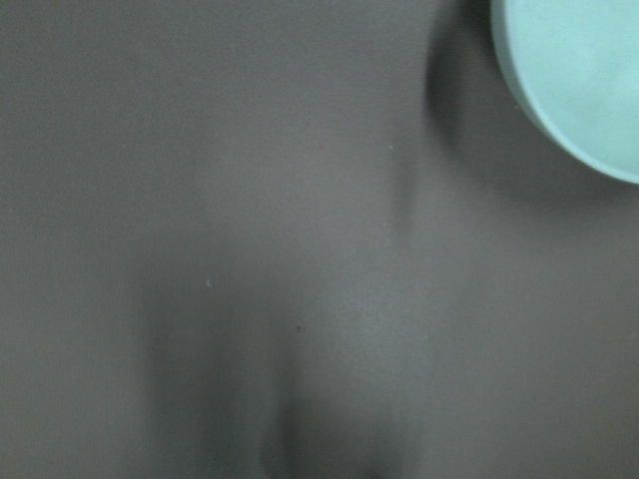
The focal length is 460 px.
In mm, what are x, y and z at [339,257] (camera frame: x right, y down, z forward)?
(10, 10, 230)

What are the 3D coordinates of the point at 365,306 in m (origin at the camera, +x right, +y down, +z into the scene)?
(0.023, 0.036, 0.238)

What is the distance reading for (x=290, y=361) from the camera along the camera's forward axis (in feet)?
0.81

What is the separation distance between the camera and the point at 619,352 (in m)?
0.25

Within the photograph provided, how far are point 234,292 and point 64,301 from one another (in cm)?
8.5

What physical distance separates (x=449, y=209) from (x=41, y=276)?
0.669 feet

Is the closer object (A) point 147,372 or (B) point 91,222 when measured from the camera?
(B) point 91,222

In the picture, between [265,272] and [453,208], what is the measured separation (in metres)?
0.10

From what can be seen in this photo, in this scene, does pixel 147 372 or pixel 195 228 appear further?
pixel 147 372

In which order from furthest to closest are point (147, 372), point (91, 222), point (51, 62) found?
point (147, 372) > point (91, 222) > point (51, 62)

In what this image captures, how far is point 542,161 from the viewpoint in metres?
0.22

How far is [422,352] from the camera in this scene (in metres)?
0.25

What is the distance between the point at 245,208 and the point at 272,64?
6.6 cm

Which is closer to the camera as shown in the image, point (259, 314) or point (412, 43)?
point (412, 43)

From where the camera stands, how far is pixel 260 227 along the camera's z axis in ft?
0.73

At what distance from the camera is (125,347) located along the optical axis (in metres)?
0.24

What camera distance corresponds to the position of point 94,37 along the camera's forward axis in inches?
7.80

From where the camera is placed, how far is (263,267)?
0.23 m

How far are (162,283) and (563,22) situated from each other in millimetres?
221

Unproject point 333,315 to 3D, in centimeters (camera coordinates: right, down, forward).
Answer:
(0.7, 4.0, 23.8)

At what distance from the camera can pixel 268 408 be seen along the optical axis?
0.830 feet

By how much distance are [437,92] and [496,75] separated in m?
0.03

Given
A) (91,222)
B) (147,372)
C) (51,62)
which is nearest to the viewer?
(51,62)
